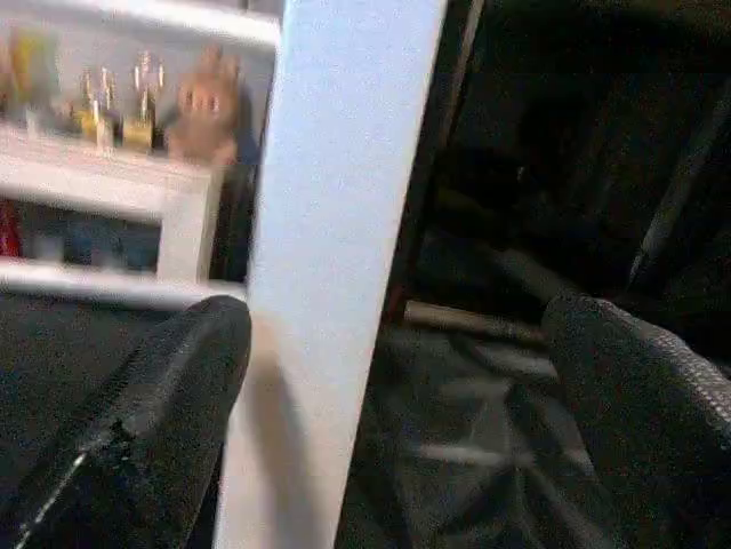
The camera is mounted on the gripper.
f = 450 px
Let me know the depth of pixel [354, 514]. I need it in inches. A rough figure will do.
=> 13 inches
Can you tell me which is farther away, pixel [415, 519] or pixel [74, 157]?
=> pixel [74, 157]
I want to know how far pixel [415, 519] is from pixel [354, 514]. I need it in inches. A rough figure will do.
=> 2 inches
